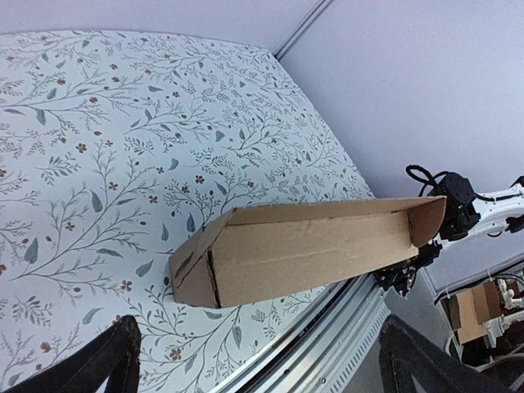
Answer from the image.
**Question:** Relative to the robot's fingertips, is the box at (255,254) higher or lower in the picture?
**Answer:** The box at (255,254) is higher in the picture.

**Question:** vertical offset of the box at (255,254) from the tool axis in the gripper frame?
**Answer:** It's 4 cm down in the gripper's frame.

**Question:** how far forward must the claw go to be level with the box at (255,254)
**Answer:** The box at (255,254): 10 cm.

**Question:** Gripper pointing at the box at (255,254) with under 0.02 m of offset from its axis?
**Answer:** no

